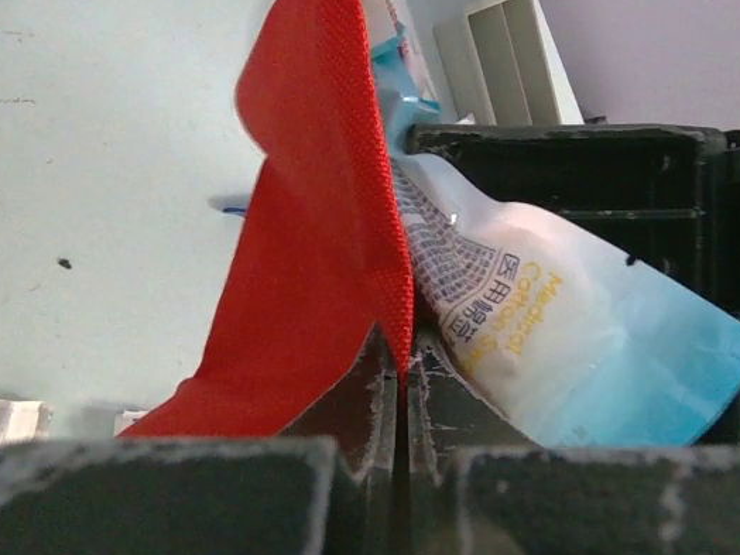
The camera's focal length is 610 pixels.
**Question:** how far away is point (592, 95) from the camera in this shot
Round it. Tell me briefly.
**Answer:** 79cm.

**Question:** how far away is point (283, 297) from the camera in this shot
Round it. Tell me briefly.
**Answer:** 16cm.

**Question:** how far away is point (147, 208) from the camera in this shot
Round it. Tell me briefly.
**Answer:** 31cm.

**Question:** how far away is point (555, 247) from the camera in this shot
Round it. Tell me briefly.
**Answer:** 12cm.

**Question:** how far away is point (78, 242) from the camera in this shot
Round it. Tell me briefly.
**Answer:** 28cm.

